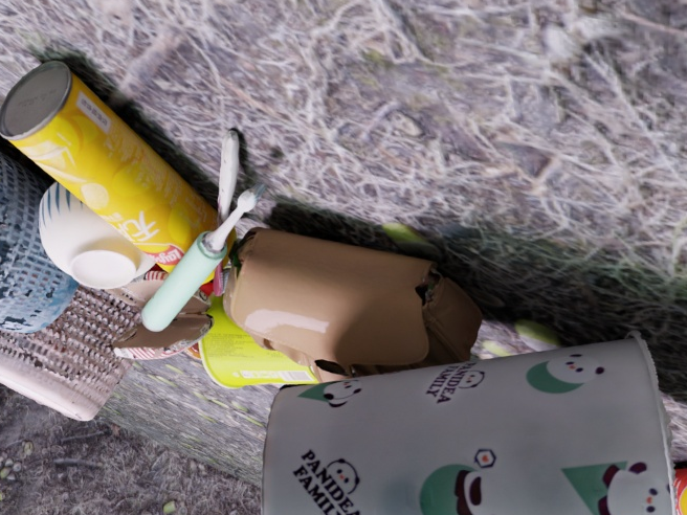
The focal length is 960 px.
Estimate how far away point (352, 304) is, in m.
0.72
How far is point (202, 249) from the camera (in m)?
0.74
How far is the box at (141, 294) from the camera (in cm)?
92.7
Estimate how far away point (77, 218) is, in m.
0.91
